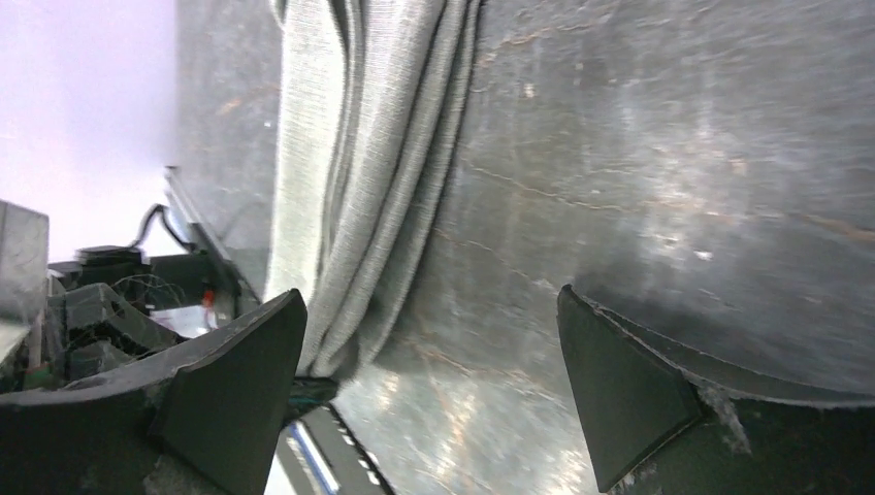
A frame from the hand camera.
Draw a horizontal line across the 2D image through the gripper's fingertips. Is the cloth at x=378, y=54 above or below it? above
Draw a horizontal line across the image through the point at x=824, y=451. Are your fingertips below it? no
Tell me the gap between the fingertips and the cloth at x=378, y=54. 0.131 meters
